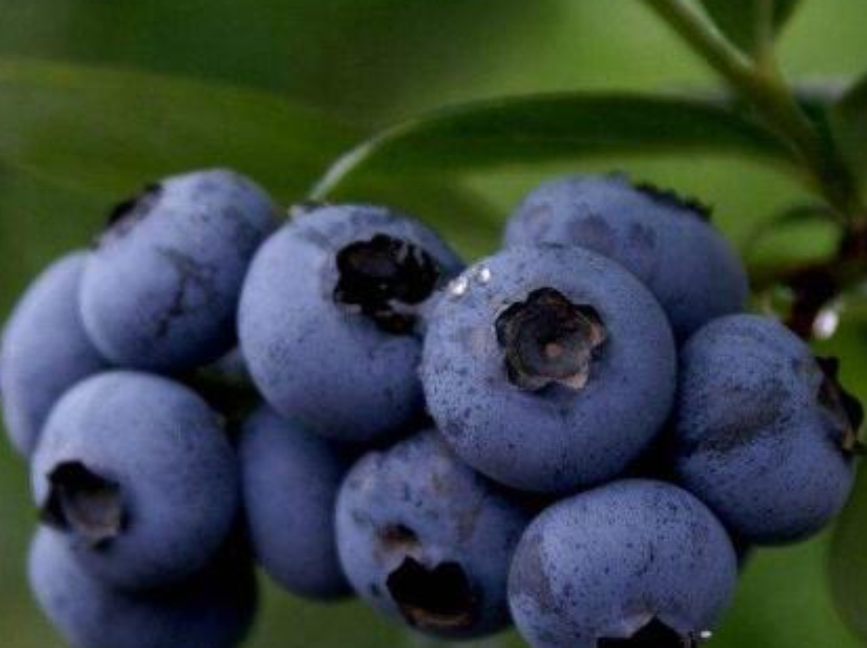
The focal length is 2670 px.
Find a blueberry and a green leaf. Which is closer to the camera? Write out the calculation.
Blueberry: at (548, 368), depth ~ 15.3 cm
Green leaf: at (548, 135), depth ~ 18.7 cm
Compare the depths: 15.3 < 18.7
Closer: blueberry
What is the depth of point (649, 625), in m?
0.155
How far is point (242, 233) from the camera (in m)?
0.175
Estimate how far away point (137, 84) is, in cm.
18.9
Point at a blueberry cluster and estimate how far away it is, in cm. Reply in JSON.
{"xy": [412, 424], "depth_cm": 16.5}
